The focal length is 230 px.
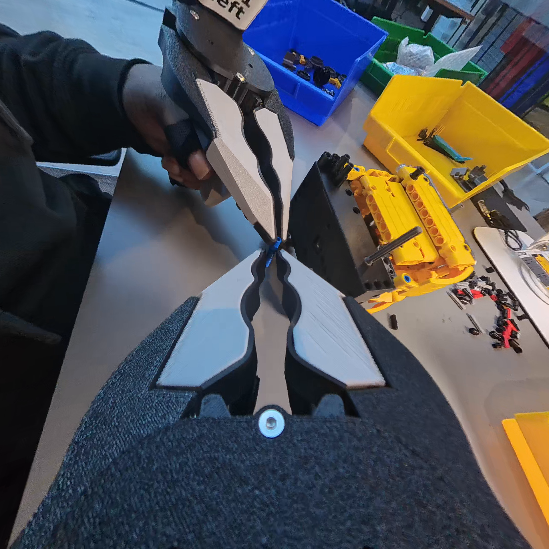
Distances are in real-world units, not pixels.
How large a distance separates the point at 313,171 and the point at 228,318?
138mm

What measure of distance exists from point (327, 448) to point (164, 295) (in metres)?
0.180

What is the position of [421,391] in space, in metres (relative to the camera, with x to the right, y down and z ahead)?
(0.040, 0.032, 0.062)

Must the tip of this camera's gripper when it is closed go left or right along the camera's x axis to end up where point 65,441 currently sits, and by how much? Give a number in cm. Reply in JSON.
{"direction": "left", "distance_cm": 12.3}

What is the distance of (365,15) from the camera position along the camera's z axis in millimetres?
2500

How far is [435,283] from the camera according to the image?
13.7 cm

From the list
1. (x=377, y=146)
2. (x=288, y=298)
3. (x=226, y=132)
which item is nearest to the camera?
(x=288, y=298)

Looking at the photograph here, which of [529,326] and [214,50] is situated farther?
[529,326]

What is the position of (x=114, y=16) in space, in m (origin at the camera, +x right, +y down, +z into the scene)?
(-1.243, -2.008, 1.793)

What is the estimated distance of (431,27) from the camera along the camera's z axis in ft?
7.857

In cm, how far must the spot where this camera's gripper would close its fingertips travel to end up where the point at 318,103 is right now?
35.2

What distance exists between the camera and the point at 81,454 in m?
0.050

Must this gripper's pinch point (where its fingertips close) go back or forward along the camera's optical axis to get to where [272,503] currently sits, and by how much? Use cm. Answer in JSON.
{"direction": "back", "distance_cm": 11.2}

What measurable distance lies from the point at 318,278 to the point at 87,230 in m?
0.217

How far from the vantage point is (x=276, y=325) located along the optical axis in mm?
209

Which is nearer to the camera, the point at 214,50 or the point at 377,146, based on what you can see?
the point at 214,50

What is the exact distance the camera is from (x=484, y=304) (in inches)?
12.08

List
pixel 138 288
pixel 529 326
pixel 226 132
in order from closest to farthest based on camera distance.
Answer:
pixel 226 132 → pixel 138 288 → pixel 529 326

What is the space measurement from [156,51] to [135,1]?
2.827ft

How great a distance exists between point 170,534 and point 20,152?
245 millimetres

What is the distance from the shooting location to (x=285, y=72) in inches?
14.11

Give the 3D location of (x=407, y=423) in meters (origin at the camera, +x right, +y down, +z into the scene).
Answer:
(0.032, 0.036, 0.055)

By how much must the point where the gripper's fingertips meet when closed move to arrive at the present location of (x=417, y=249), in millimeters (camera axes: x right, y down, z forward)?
(97, -3, 5)

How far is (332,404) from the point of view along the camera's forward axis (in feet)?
0.192

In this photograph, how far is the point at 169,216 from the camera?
233 mm

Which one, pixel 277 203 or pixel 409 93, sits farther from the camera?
pixel 409 93

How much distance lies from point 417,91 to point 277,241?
46.9 centimetres
